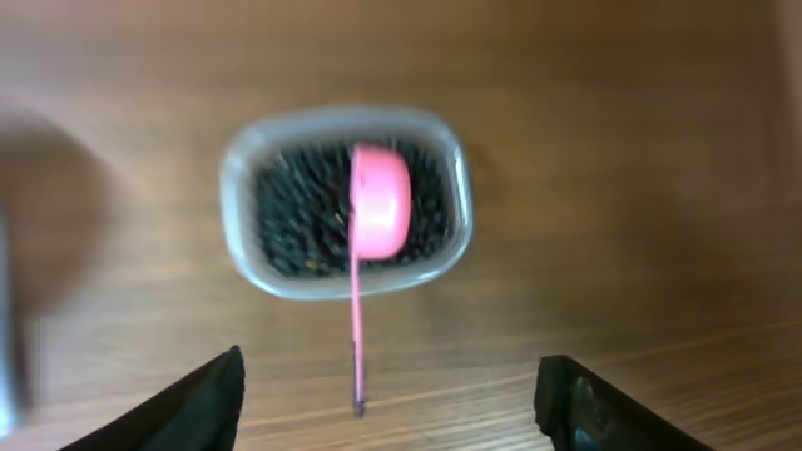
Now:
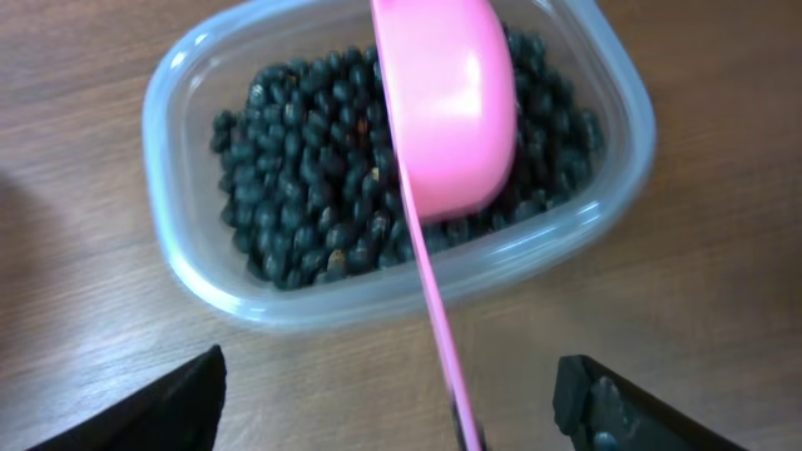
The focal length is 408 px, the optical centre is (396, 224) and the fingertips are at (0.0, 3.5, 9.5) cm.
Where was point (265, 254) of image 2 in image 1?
[275, 255]
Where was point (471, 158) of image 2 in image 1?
[385, 242]
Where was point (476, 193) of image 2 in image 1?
[385, 254]
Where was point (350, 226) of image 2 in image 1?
[321, 247]
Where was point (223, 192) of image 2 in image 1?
[257, 216]
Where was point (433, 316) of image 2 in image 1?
[356, 308]
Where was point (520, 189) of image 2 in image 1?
[408, 246]
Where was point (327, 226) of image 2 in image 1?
[310, 246]
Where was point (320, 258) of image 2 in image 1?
[303, 262]
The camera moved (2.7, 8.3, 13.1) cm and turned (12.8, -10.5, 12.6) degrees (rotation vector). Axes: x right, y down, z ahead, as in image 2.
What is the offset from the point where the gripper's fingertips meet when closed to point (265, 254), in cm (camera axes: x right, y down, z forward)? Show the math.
Match in image 1: (275, 255)
Lens distortion: small
Corrected for the turn = (275, 255) rotated by (-12.8, 10.5, -12.6) degrees = (369, 365)
Shift in y = 365 - 254 = 111 px
Pixels from centre = 365 - 224 = 141 px
Depth = (focal length * move down - pixels from centre * move ahead) / shift = (408 * 8.3 - 141 * 13.1) / 111 = (3386.4 - 1847.1) / 111 = 1539.3 / 111 = 13.9 cm
Right of the camera = (x - centre x) * depth / focal length = (265 - 396) * 13.9 / 408 = -4.5 cm
Down from the camera = (y - centre y) * depth / focal length = (254 - 224) * 13.9 / 408 = 1.0 cm
Offset = (right, down, depth) - fingertips = (-4.5, 1.0, 13.9) - (0.0, 3.5, 9.5) = (-4.5, -2.5, 4.4) cm
Between the fingers? no
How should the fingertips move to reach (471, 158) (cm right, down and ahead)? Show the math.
Match in image 1: (385, 242)
Lens distortion: small
Corrected for the turn = (385, 242) rotated by (-12.8, 10.5, -12.6) degrees = (476, 330)
Shift in y = 330 - 158 = 172 px
Pixels from centre = 330 - 224 = 106 px
Depth = (focal length * move down - pixels from centre * move ahead) / shift = (408 * 8.3 - 106 * 13.1) / 172 = (3386.4 - 1388.6) / 172 = 1997.8 / 172 = 11.6 cm
Right of the camera = (x - centre x) * depth / focal length = (471 - 396) * 11.6 / 408 = 2.1 cm
Down from the camera = (y - centre y) * depth / focal length = (158 - 224) * 11.6 / 408 = -1.9 cm
Offset = (right, down, depth) - fingertips = (2.1, -1.9, 11.6) - (0.0, 3.5, 9.5) = (2.1, -5.4, 2.1) cm
Between the fingers? no
